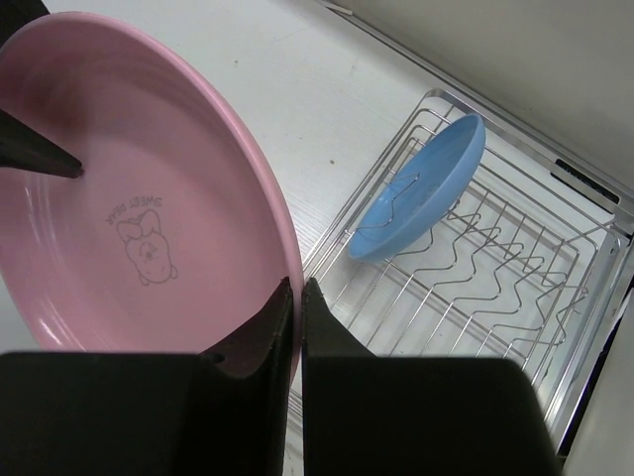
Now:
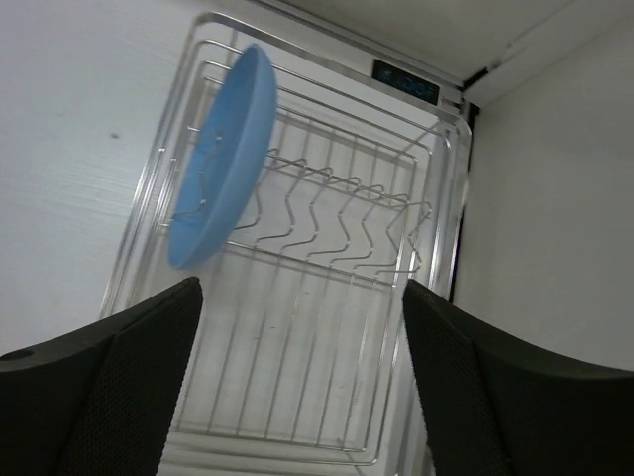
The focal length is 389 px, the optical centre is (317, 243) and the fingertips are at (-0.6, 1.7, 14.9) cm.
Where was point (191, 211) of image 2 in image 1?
[377, 226]
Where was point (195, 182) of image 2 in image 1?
[385, 207]
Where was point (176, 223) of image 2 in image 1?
[357, 235]
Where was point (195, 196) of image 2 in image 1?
[383, 216]
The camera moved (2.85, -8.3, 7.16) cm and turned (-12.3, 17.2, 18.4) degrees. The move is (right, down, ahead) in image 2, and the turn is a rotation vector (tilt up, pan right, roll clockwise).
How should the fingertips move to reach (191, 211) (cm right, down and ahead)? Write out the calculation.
Same point in image 1: (377, 226)
Lens distortion: small
Corrected for the turn = (377, 226) rotated by (12.3, -17.2, -18.4) degrees = (238, 141)
Parallax in y = 141 − 211 = -70 px
Pixels from centre = 141 − 243 = -102 px
Depth = (focal length × move down − pixels from centre × move ahead) ÷ parallax = (389 × (-8.3) − (-102) × 7.16) ÷ (-70) = (-3228.7 − (-730.32)) ÷ (-70) = -2498.38 ÷ (-70) = 35.7 cm
Right of the camera = (x − centre x) × depth ÷ focal length = (191 − 317) × 35.7 ÷ 389 = -11.6 cm
Down from the camera = (y − centre y) × depth ÷ focal length = (211 − 243) × 35.7 ÷ 389 = -2.9 cm
From the fingertips = (right, down, depth) − fingertips = (-11.6, -2.9, 35.7) − (-0.6, 1.7, 14.9) = (-11.0, -4.6, 20.8) cm
Between the fingers? no
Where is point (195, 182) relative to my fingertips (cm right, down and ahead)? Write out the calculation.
Same point in image 1: (385, 207)
Lens distortion: small
Corrected for the turn = (385, 207) rotated by (12.3, -17.2, -18.4) degrees = (240, 119)
Parallax in y = 119 − 182 = -63 px
Pixels from centre = 119 − 243 = -124 px
Depth = (focal length × move down − pixels from centre × move ahead) ÷ parallax = (389 × (-8.3) − (-124) × 7.16) ÷ (-63) = (-3228.7 − (-887.84)) ÷ (-63) = -2340.86 ÷ (-63) = 37.2 cm
Right of the camera = (x − centre x) × depth ÷ focal length = (195 − 317) × 37.2 ÷ 389 = -11.7 cm
Down from the camera = (y − centre y) × depth ÷ focal length = (182 − 243) × 37.2 ÷ 389 = -5.8 cm
From the fingertips = (right, down, depth) − fingertips = (-11.7, -5.8, 37.2) − (-0.6, 1.7, 14.9) = (-11.1, -7.5, 22.3) cm
Between the fingers? no
